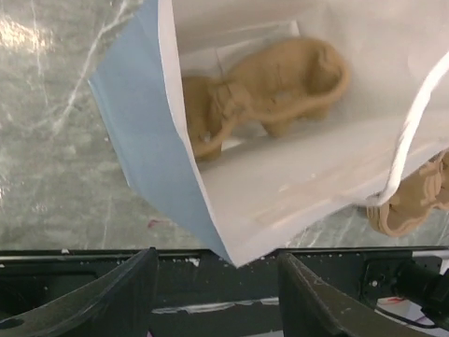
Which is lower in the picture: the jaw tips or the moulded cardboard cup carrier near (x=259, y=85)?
The jaw tips
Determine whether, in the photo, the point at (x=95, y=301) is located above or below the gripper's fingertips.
Below
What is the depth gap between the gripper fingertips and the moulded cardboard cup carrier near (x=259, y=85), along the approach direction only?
0.235 m
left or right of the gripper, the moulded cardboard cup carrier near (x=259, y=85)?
Right
